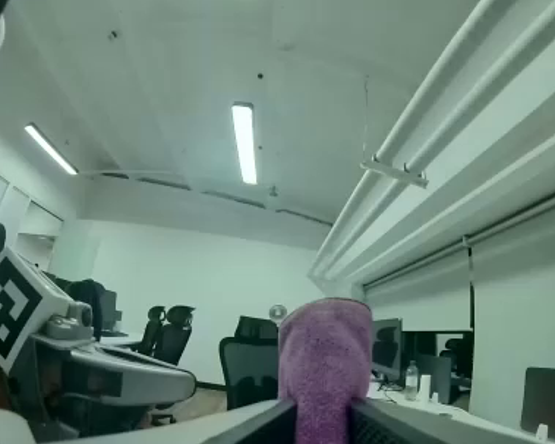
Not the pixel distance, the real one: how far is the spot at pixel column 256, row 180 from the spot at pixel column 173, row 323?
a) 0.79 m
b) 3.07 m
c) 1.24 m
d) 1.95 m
d
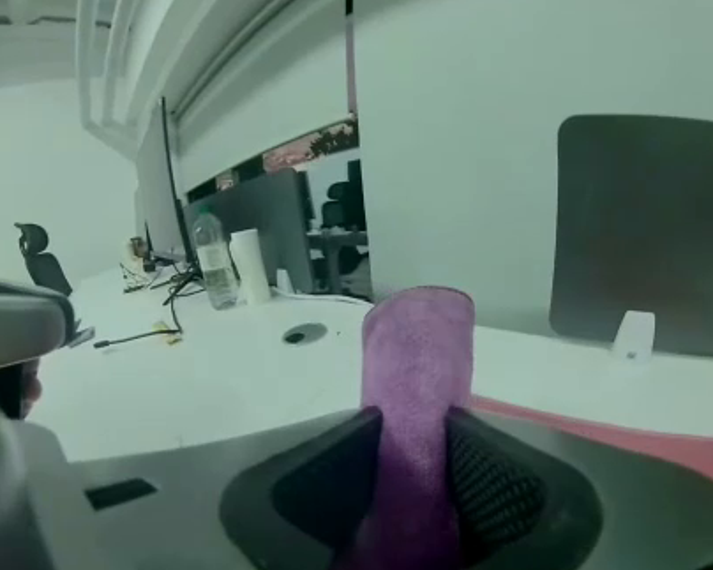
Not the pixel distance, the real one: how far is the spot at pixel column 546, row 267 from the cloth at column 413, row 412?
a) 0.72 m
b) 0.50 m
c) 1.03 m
b
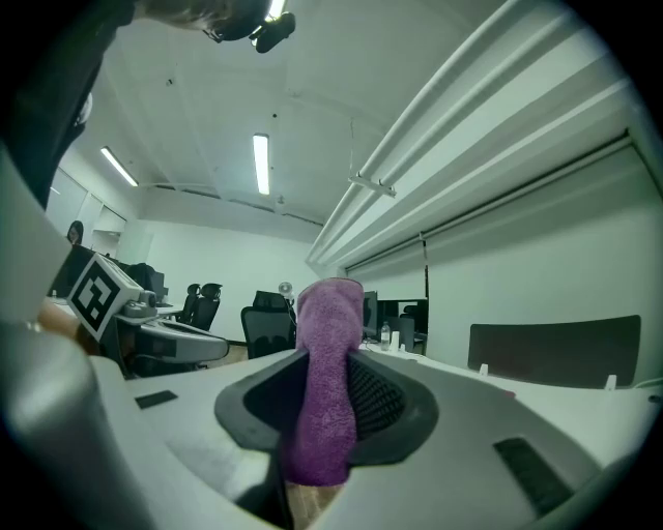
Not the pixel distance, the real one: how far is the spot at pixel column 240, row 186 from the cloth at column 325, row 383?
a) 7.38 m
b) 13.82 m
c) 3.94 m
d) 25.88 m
c
